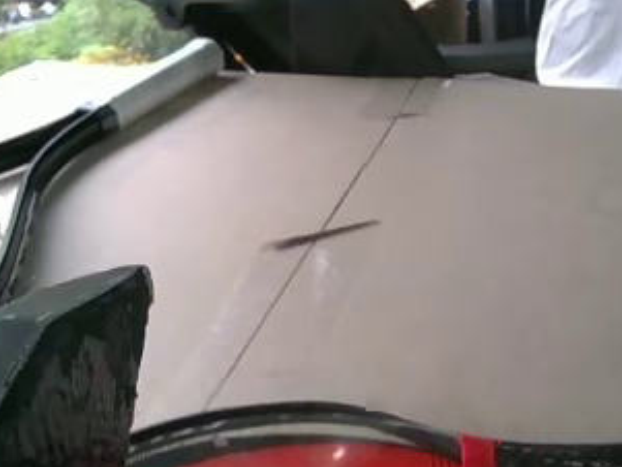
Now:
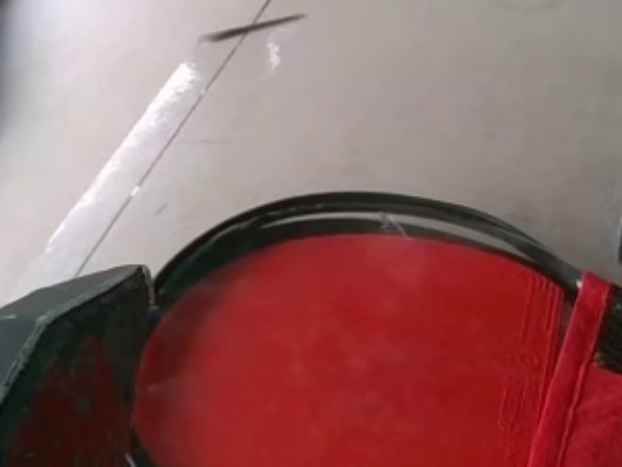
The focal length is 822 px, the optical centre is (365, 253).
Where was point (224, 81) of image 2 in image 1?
[291, 298]
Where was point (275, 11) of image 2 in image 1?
[346, 217]
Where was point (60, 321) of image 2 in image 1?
on the gripper
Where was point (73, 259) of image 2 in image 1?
out of view
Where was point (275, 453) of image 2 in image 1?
out of view
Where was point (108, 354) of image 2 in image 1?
on the gripper
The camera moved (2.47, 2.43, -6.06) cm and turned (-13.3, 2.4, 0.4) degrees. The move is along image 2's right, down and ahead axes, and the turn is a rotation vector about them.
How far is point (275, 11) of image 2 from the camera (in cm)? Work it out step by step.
In image 1: (346, 217)
Lens distortion: small
Without the rotation = (346, 217) rotated by (13.3, -2.4, -0.4) degrees = (309, 20)
Disparity in x = 309 - 275 = 34 px
Pixels from centre = 309 - 365 = -56 px
Depth = (focal length * move right - pixels from centre * move ahead) / disparity = (822 * 2.47 - (-56) * (-6.06)) / 34 = (2030.34 - 339.36) / 34 = 1690.98 / 34 = 49.7 cm
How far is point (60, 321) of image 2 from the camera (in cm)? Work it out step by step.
In image 1: it moves with the camera, so can't triangulate
Depth by eye: about 7.5 cm
